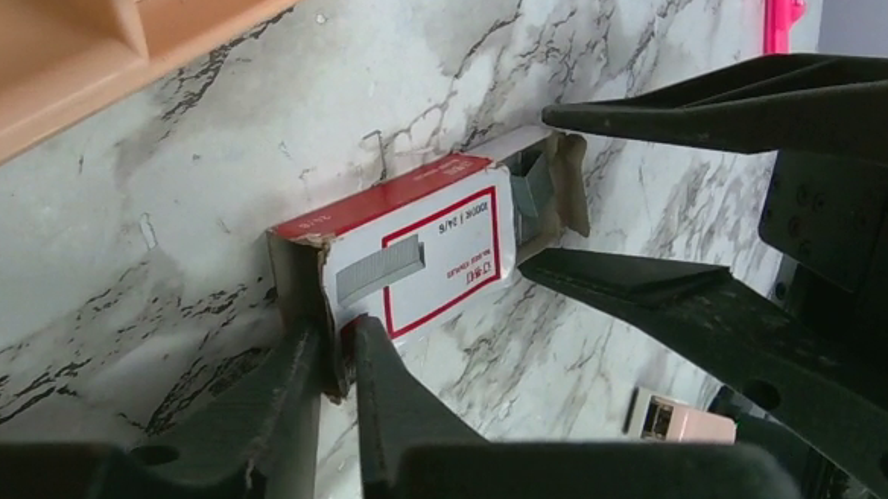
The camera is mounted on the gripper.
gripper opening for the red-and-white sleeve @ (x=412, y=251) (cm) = 4
